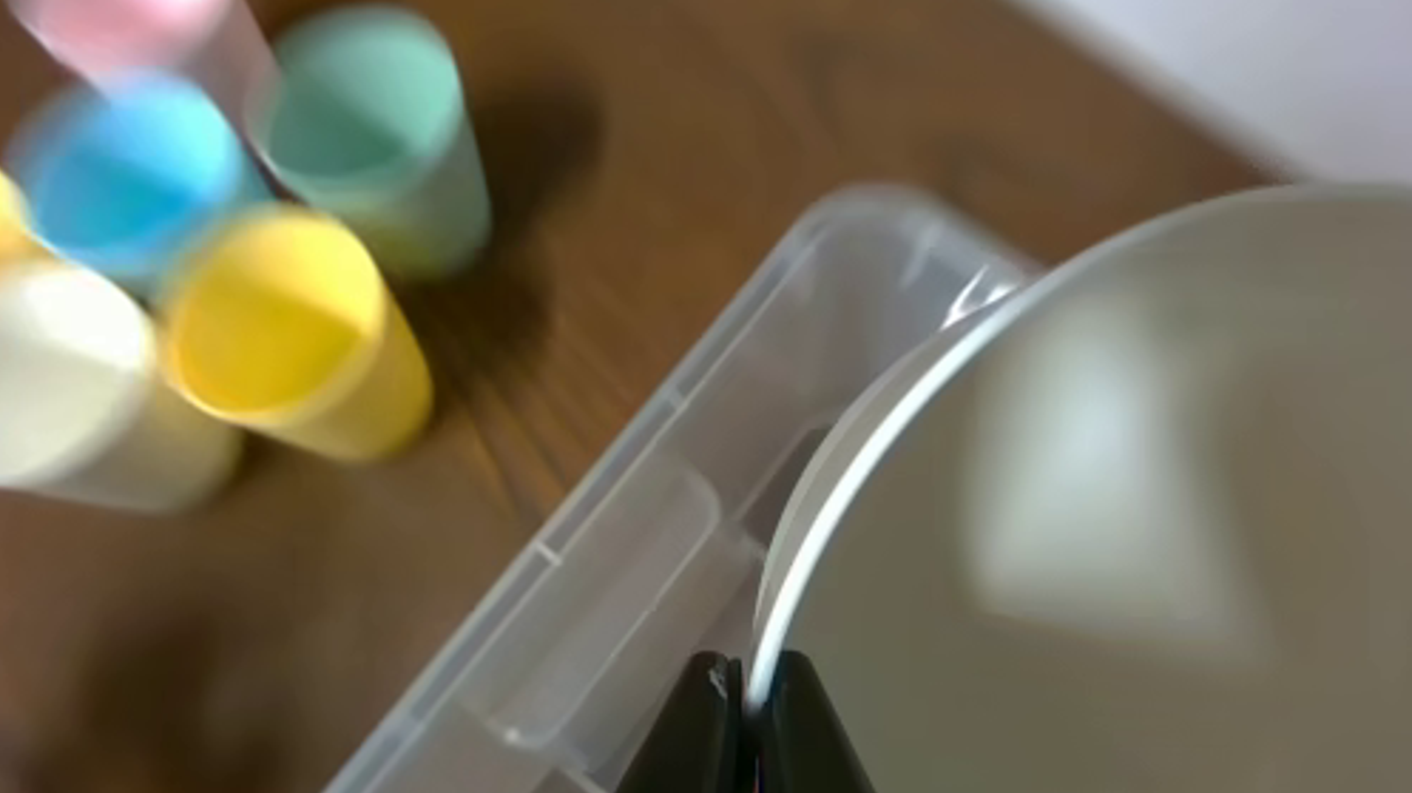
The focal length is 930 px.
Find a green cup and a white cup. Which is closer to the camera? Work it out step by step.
Green cup: at (359, 120), depth: about 36.2 cm
White cup: at (38, 407), depth: about 30.1 cm
Comparison: 30.1 < 36.2
Answer: white cup
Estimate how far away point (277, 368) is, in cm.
33.8
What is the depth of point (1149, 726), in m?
0.143
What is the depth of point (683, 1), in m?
0.458
